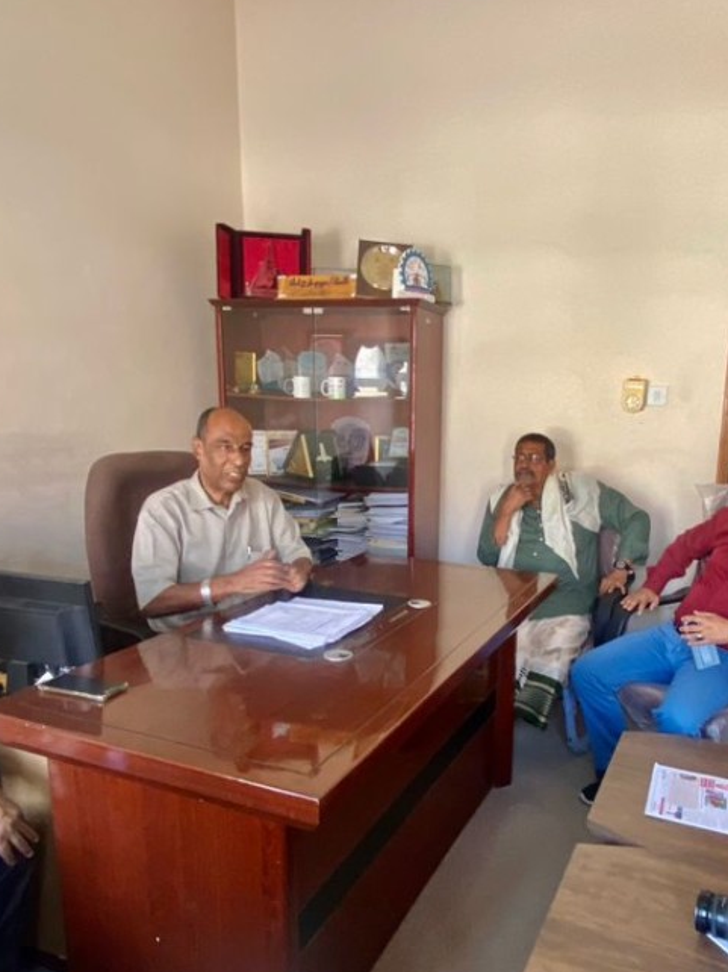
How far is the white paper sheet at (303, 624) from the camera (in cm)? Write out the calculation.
Opposite edges: (223, 624), (368, 624)
Actual span: about 35.1 cm
Span in the image = 368 - 223 = 145 px
Focal length: about 740 px
Depth = focal length * actual span / span in the image = 740 * 35.1 / 145 = 179.1 cm
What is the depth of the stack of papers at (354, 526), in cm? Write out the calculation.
Opposite edges: (349, 498), (350, 559)
Actual span: about 28.5 cm
Span in the image = sqrt((350 - 349)^2 + (559 - 498)^2) = 61 px
Depth = focal length * actual span / span in the image = 740 * 28.5 / 61 = 345.7 cm
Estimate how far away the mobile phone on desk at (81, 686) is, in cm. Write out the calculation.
Opposite edges: (42, 679), (120, 695)
Actual span: about 15.2 cm
Span in the image = sqrt((120 - 42)^2 + (695 - 679)^2) = 80 px
Depth = focal length * actual span / span in the image = 740 * 15.2 / 80 = 140.6 cm
